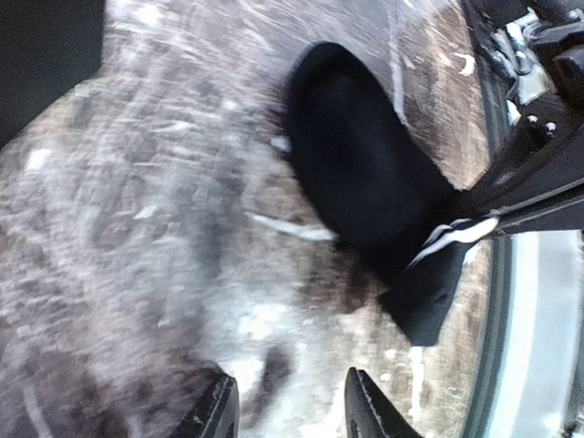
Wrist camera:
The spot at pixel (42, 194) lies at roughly 7.5 centimeters from the camera.
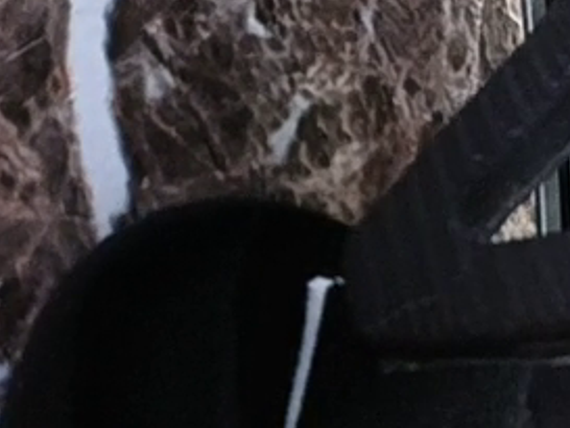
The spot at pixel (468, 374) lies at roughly 8.3 centimeters from the camera.
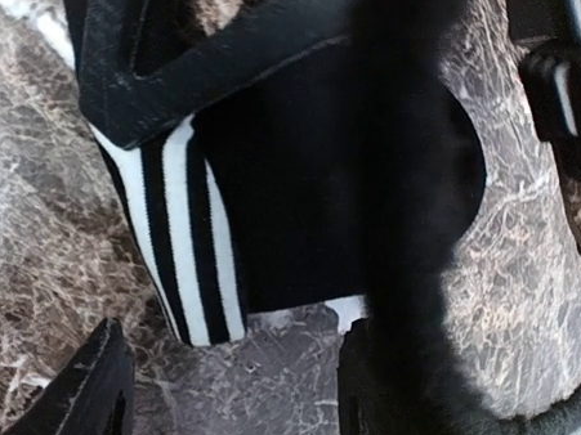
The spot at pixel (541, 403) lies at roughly 24.4 centimeters from the camera.
